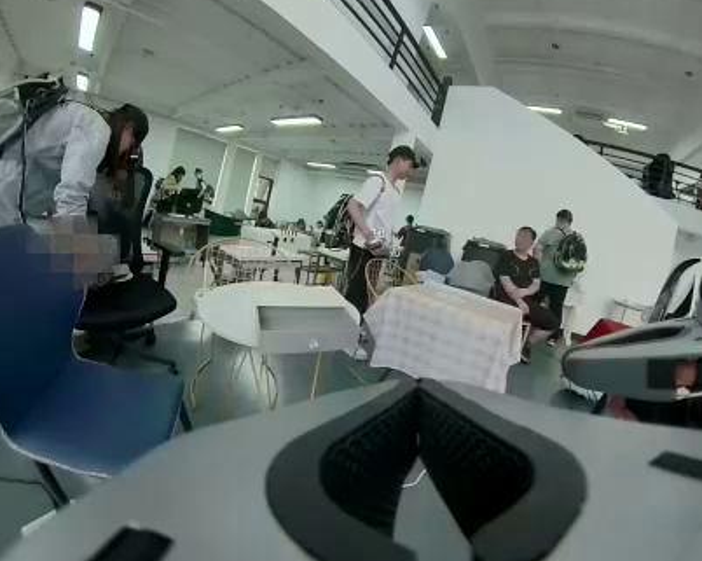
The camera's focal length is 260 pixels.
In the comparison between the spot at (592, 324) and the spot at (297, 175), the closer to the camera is the spot at (592, 324).
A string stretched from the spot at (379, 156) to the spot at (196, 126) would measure 13.8ft.
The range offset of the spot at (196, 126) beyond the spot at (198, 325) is 10.6ft.
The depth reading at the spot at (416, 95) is 11.0ft.
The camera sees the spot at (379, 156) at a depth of 17.9ft.
